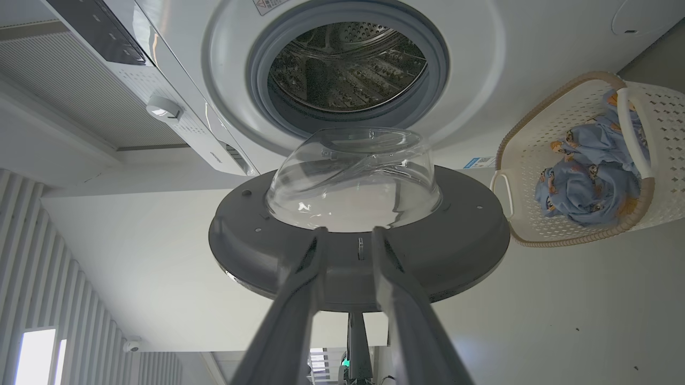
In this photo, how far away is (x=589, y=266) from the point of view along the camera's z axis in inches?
20.57

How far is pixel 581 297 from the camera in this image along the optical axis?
1.781 feet

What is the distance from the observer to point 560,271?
1.955 ft

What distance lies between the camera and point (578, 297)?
54.7cm
